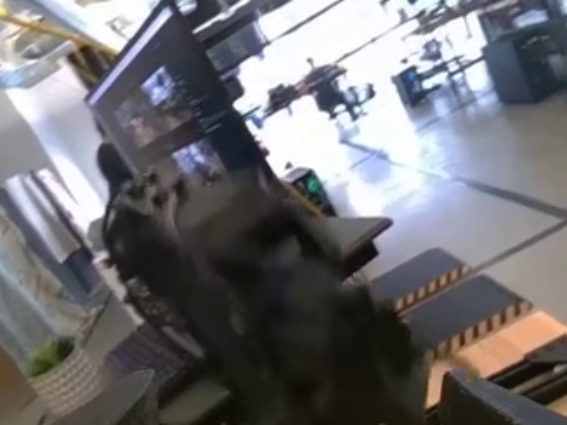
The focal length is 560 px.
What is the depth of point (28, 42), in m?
4.977
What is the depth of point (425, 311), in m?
2.711
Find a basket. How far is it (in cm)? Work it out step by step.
Location: (71, 384)
Opposite edges: (42, 402), (96, 364)
Span in pixels = √((96 - 42)² + (402 - 364)²) = 66 px
Actual span ≈ 13.8 cm
Distance = focal length · actual span / span in pixels = 560 · 13.8 / 66 = 117.1 cm
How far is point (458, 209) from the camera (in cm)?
360.5
